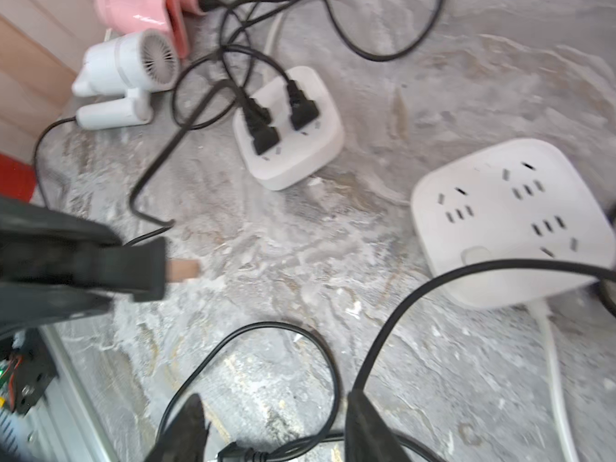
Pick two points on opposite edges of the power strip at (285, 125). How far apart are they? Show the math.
True size ≈ 10.2 cm
Edges: (262, 86), (313, 172)
Apparent size = √((313 − 262)² + (172 − 86)²) = 100 px
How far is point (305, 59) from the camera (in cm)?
34.0
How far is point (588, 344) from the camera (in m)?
0.192
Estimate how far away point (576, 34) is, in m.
0.237
